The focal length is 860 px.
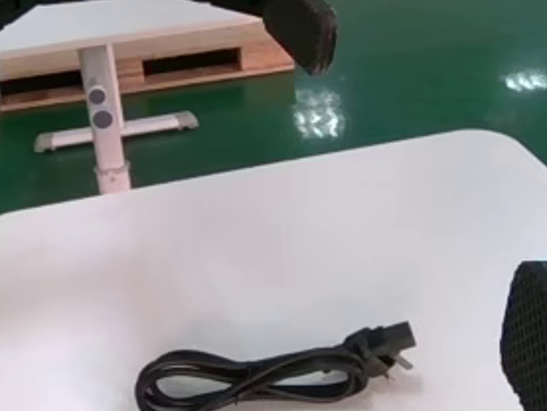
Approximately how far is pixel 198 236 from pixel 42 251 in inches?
5.57

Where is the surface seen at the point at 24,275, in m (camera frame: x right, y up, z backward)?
(-0.216, -0.061, -0.728)

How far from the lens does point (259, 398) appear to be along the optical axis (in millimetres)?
614

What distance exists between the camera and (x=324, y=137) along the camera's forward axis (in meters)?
2.297

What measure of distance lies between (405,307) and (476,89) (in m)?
1.884

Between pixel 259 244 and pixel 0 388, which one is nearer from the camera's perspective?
pixel 0 388

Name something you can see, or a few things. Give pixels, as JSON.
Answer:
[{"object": "coiled black cable", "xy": [257, 384]}]

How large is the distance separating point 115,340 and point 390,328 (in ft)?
0.687

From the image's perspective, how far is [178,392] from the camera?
24.18 inches

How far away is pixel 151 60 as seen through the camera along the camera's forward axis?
2.666 m

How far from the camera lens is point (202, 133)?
2.320 metres

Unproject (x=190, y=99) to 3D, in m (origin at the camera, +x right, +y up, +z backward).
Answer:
(-0.245, 0.305, -2.496)

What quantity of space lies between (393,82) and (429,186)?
1.726 m

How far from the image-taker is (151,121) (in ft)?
7.842

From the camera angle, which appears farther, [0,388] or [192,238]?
[192,238]

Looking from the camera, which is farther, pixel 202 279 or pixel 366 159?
pixel 366 159

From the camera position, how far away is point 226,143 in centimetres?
227.8

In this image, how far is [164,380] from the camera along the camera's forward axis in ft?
2.049
